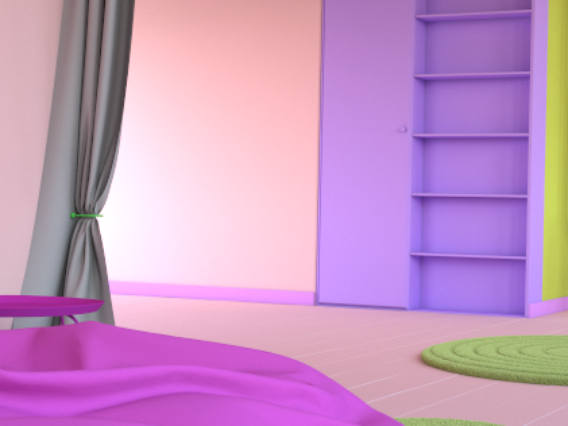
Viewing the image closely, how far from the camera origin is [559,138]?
9484 mm

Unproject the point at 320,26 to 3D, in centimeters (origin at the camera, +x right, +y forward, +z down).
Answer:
(30, 985, -153)

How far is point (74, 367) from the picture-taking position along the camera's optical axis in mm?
3075

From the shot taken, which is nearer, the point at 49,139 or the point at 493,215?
the point at 49,139

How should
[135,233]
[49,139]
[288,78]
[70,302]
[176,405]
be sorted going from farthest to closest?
[135,233] → [288,78] → [49,139] → [70,302] → [176,405]

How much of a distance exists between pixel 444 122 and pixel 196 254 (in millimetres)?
2482

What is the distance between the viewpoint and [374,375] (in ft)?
19.0

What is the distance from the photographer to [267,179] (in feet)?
33.2

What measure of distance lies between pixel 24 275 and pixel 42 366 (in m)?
1.98

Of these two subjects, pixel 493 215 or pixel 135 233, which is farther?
pixel 135 233

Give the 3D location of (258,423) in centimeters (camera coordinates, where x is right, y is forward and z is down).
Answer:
(-5, 261, 45)

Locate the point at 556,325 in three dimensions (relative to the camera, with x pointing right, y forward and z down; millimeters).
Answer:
(1935, 8367, 805)

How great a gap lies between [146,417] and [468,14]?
7.16 meters

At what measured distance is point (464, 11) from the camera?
9.45 meters

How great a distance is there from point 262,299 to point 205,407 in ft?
24.7

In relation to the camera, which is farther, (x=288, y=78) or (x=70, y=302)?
(x=288, y=78)

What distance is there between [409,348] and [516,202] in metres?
2.67

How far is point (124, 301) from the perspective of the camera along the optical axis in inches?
398

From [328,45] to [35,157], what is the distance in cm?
500

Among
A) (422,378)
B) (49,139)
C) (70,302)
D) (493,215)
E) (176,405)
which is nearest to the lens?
(176,405)

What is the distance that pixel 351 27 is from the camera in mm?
9681

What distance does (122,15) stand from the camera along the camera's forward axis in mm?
5244

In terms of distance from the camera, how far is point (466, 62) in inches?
372
